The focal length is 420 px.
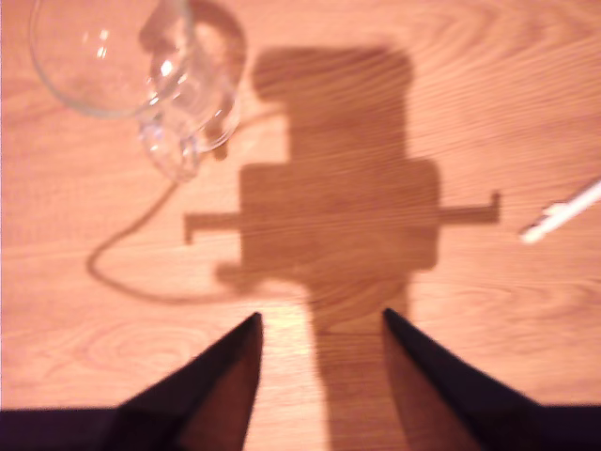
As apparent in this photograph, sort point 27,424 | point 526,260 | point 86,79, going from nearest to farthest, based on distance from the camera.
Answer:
point 27,424
point 86,79
point 526,260

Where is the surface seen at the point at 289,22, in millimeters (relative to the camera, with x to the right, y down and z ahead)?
(-13, -135, 270)

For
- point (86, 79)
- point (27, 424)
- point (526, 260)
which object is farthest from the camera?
point (526, 260)

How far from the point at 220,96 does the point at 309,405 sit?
0.679 feet

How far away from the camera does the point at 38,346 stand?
0.921ft

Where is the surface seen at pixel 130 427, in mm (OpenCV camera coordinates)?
(-25, 27, 59)

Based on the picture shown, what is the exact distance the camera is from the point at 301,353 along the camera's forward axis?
0.899ft

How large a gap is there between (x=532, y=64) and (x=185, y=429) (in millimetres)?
283

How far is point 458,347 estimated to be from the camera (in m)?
0.269

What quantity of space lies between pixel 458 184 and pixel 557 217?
6.1 cm

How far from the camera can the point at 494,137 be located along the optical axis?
0.872 feet

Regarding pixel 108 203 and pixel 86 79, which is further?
pixel 108 203

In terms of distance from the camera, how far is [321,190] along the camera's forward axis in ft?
0.888

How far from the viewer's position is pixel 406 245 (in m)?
0.269

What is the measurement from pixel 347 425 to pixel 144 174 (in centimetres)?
20.8

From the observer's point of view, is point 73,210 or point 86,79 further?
point 73,210

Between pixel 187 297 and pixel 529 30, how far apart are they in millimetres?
272

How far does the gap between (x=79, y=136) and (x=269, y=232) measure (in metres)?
0.137

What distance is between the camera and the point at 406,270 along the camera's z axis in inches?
10.62

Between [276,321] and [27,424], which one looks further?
[276,321]

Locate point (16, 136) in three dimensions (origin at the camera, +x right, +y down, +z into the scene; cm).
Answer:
(-19.2, -6.4, 27.8)

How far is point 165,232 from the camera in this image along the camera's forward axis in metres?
0.275

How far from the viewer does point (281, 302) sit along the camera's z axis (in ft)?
0.897
